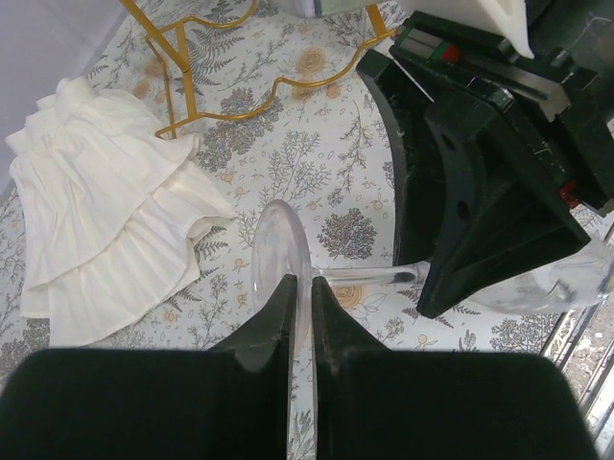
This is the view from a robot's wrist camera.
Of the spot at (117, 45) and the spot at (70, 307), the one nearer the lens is the spot at (70, 307).
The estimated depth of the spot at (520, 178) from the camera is 0.128 metres.
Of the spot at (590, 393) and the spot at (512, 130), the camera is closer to the spot at (512, 130).
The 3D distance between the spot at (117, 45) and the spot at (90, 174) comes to 0.255 metres.
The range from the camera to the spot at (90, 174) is 0.449 metres.
